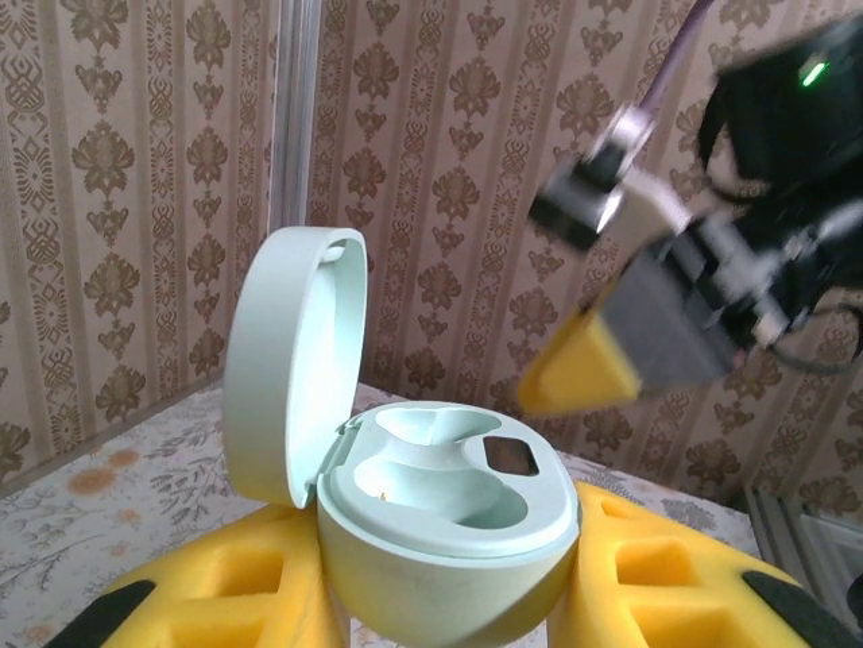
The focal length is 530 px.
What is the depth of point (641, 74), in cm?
59.9
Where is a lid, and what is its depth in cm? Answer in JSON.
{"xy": [294, 347], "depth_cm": 5.7}
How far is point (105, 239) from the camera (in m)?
0.552
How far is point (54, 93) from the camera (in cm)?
46.4
